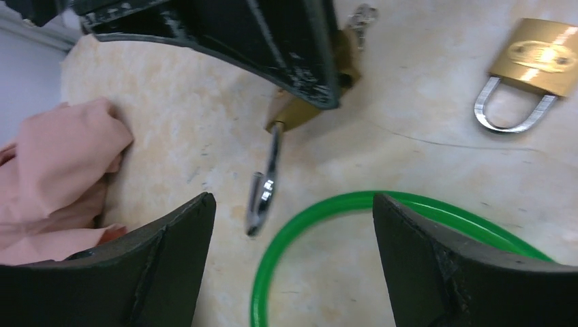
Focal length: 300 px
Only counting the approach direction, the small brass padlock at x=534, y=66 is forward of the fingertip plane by 0.048 metres.
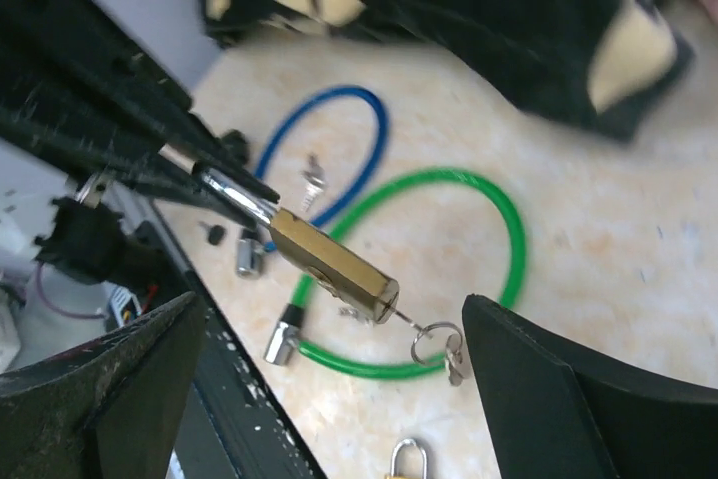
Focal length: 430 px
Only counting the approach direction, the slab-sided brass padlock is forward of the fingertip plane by 0.014 metres.
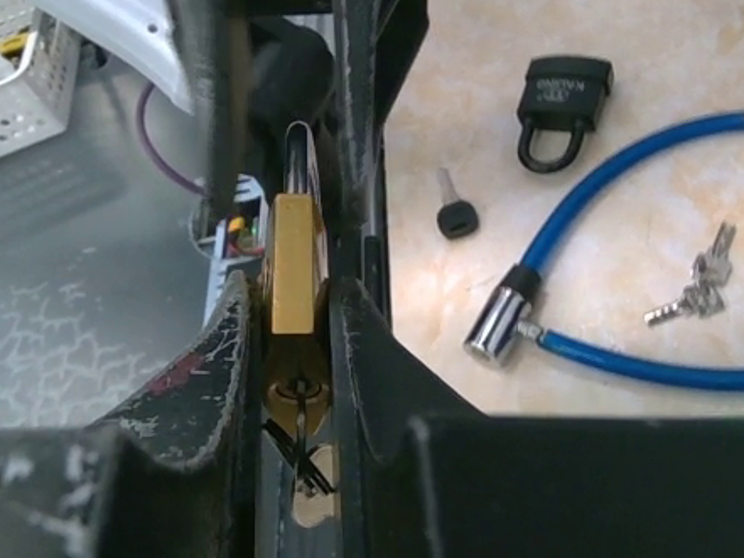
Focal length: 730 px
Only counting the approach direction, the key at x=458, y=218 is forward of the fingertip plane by 0.218 metres.
